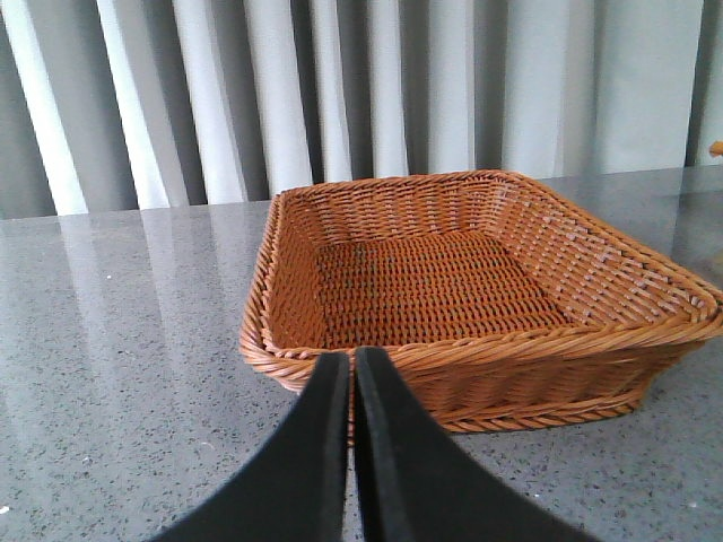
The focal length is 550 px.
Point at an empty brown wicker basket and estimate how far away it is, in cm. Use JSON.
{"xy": [475, 340], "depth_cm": 24.4}
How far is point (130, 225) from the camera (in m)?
0.678
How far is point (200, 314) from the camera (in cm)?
43.8
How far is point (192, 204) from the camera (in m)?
0.769
